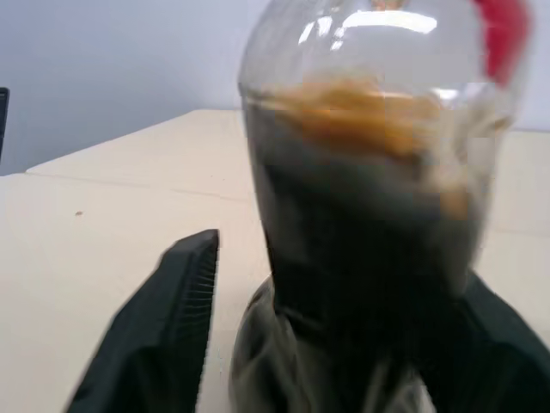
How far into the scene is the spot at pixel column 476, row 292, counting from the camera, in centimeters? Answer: Somewhere near 7.1 cm.
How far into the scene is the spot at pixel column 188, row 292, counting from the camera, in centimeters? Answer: Somewhere near 6.8 cm.
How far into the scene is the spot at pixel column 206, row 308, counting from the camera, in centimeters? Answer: Somewhere near 7.8 cm.
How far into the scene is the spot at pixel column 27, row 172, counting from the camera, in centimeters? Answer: Somewhere near 35.2 cm.
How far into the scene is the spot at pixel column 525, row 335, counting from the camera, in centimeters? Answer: Somewhere near 6.4 cm.
